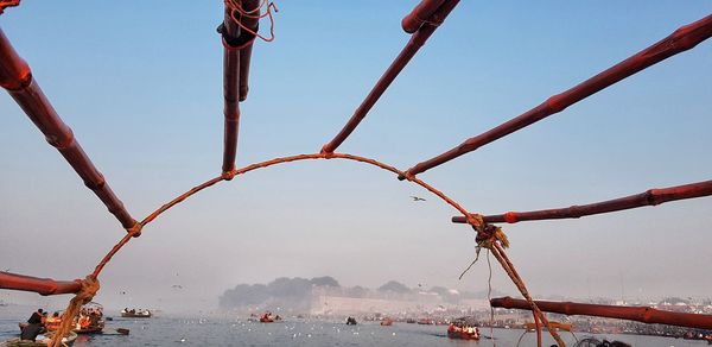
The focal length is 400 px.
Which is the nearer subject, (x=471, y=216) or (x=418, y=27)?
(x=418, y=27)

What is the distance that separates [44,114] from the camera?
7.83 ft

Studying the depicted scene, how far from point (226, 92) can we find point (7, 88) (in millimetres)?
1408

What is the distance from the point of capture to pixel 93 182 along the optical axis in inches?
135

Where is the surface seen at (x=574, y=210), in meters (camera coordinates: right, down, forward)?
(2.36, 0.40, 4.34)

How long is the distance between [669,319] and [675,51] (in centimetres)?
228

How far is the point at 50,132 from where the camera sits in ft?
8.40

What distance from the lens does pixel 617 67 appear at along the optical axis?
2.73 metres

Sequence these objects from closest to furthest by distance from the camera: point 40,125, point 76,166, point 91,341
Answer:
1. point 40,125
2. point 76,166
3. point 91,341

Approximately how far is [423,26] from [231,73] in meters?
1.41

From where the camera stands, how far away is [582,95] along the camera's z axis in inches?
121

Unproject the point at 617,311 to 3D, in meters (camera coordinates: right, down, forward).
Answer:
(2.47, 1.31, 3.81)

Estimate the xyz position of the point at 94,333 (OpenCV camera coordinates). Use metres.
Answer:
(-42.97, 26.21, 66.25)

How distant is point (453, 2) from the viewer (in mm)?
2525

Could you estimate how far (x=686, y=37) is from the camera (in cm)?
225

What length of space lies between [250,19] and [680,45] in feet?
8.23

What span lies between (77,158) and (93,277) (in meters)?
1.31

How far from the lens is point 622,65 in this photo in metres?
2.67

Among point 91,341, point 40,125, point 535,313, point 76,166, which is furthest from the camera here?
point 91,341

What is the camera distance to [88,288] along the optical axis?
3568mm

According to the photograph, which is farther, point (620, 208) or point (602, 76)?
point (620, 208)

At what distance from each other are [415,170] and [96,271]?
3759 millimetres

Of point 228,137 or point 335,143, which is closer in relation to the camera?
point 228,137
